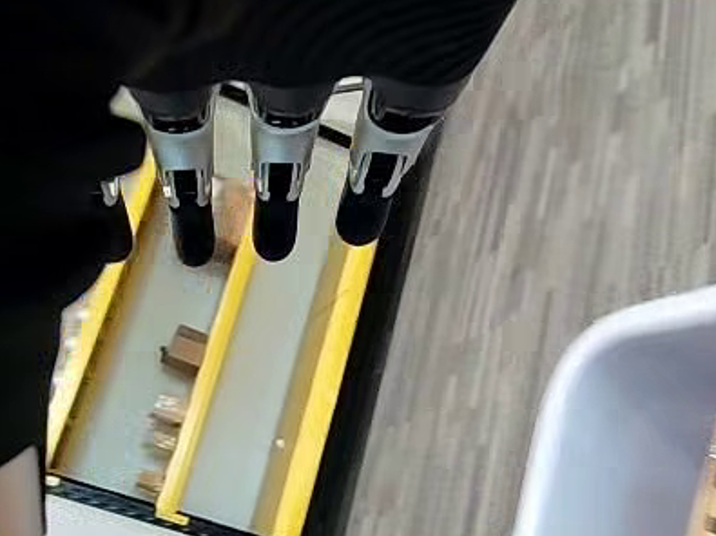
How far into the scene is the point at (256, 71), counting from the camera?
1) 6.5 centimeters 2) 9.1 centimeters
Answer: 2)
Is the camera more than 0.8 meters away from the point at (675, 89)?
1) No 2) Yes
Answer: 2)
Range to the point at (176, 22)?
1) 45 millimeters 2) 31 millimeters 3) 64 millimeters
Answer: 3)
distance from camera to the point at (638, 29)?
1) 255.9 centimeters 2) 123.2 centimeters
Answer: 2)
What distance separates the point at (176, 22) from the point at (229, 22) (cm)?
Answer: 1.3 centimeters
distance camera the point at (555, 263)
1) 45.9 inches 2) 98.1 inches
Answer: 1)
